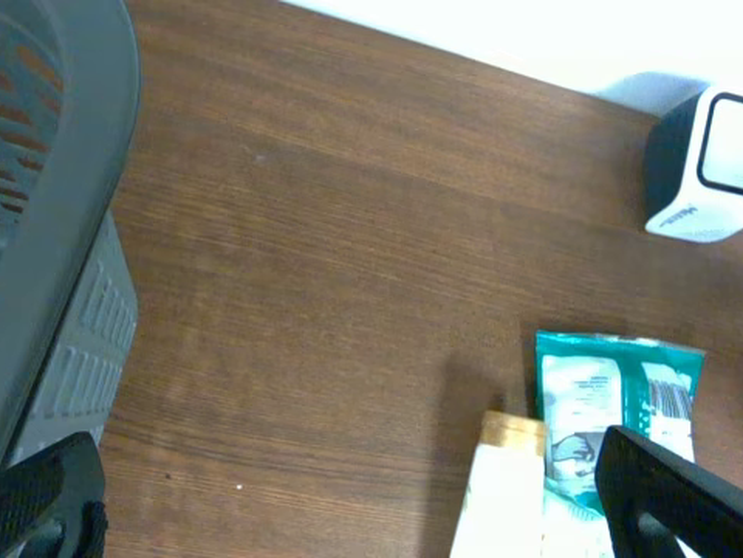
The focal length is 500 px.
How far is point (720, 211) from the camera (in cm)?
45.4
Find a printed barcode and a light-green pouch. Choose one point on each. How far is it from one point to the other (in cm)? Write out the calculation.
Printed barcode: pixel (669, 394), depth ≈ 40.6 cm
Light-green pouch: pixel (615, 380), depth ≈ 41.4 cm
Gap across the image ≈ 4.2 cm
Depth gap = 41.4 − 40.6 = 0.8 cm
Straight-line distance = √(gap across the image² + depth gap²) = √(4.2² + 0.8²) = 4.3 cm
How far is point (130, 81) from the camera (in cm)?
13.1
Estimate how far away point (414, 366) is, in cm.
42.0
